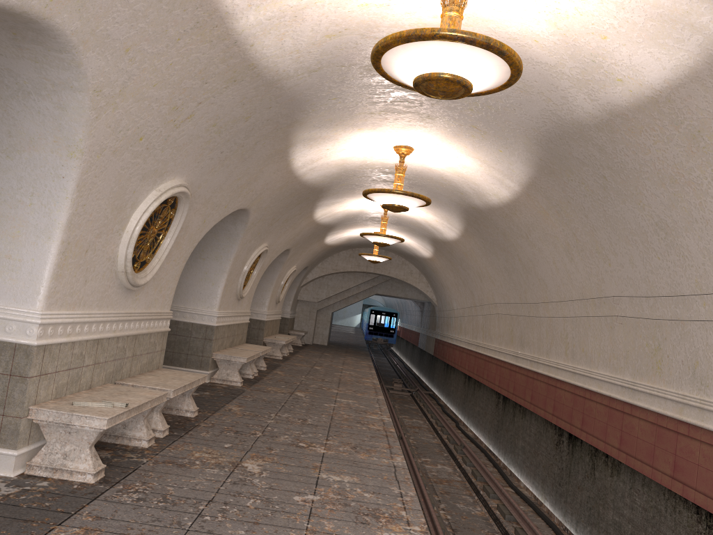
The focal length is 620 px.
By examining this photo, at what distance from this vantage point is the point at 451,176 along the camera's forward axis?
984 centimetres

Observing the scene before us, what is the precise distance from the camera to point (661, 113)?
4.81 meters

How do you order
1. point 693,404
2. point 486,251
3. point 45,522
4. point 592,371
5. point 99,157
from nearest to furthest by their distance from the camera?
1. point 45,522
2. point 99,157
3. point 693,404
4. point 592,371
5. point 486,251

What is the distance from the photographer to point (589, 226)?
737cm

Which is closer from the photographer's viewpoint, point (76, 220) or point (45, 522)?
point (45, 522)

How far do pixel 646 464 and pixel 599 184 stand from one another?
2.98 metres

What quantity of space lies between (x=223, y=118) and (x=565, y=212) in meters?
4.38

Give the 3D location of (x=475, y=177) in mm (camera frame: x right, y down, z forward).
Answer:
(1793, -1344, 9272)

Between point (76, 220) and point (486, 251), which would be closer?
point (76, 220)

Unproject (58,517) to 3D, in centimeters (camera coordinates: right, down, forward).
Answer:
(-190, 159, 394)

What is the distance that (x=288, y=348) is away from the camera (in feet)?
64.1

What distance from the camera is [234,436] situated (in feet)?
22.5

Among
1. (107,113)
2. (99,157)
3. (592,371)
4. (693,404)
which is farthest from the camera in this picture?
(592,371)

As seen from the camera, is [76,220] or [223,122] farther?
[223,122]

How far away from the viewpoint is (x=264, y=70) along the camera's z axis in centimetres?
545

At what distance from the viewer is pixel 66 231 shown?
4.72 m

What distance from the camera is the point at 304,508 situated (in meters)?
4.77

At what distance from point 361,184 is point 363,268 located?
11721 mm

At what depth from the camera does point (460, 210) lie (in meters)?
11.6

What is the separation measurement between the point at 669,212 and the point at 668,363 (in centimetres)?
162

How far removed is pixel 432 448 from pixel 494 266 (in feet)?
13.7

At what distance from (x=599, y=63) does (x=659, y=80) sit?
49cm

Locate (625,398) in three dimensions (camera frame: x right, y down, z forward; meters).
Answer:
(3.09, 1.51, 7.08)
